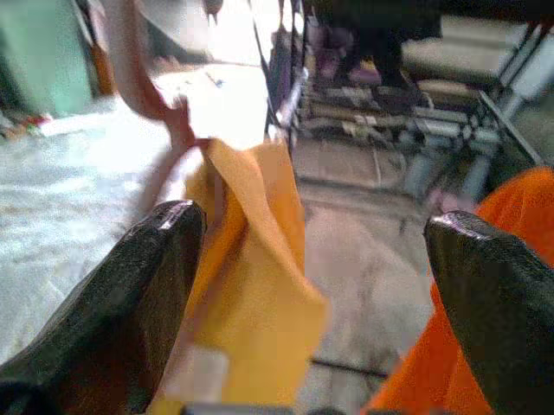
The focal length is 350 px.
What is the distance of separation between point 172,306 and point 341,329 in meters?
0.957

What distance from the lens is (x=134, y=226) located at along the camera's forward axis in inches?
3.14

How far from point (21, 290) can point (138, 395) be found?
1155 millimetres

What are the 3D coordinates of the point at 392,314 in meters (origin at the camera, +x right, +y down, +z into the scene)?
(0.333, 0.316, 1.007)

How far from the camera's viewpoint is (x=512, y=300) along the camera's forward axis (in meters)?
0.067

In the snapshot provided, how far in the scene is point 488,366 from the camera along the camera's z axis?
2.98 inches

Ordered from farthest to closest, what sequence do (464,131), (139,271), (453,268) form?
1. (464,131)
2. (453,268)
3. (139,271)

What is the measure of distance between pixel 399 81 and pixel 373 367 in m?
0.773

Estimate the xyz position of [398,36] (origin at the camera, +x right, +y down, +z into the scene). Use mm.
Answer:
(305, -417, 874)

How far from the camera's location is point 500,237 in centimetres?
7.7

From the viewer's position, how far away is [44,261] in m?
1.065

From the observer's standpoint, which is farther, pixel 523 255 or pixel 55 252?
pixel 55 252

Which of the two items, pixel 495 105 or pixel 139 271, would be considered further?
pixel 495 105

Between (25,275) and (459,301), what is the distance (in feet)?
4.018

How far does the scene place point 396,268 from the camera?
1143 millimetres

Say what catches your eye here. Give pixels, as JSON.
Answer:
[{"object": "yellow shirt", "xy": [252, 252]}]

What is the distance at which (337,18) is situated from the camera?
876 millimetres

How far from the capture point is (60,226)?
1181 mm
